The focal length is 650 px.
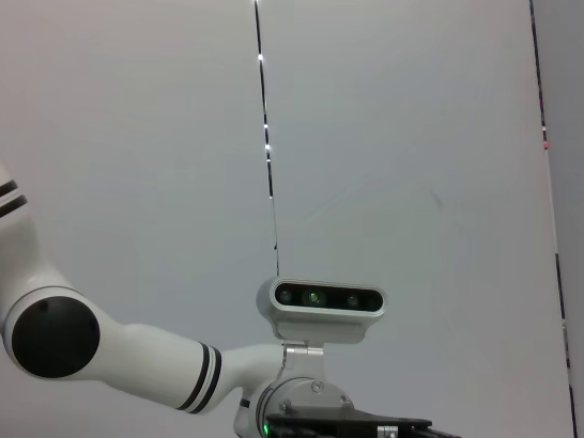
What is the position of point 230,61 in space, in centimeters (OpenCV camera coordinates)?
(-8.3, -21.4, 88.0)

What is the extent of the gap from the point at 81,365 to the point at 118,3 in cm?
54.1

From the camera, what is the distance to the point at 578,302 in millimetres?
886

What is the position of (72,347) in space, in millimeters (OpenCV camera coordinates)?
(-167, 98, 498)

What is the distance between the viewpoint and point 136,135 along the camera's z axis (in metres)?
0.85

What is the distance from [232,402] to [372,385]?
0.19m

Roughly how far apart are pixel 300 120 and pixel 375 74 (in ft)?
0.42

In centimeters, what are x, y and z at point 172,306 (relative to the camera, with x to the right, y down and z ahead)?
(-15.5, 11.4, 84.6)

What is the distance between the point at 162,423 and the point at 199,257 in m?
0.21

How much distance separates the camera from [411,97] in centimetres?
91.3

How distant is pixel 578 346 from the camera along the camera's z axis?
89.4cm

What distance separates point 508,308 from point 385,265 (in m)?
0.19

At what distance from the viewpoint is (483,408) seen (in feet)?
2.95

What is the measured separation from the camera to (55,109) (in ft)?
2.76

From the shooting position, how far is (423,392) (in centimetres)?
88.9

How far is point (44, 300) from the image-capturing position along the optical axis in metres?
0.50

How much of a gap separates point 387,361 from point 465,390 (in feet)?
0.39

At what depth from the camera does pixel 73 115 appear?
84.4 cm
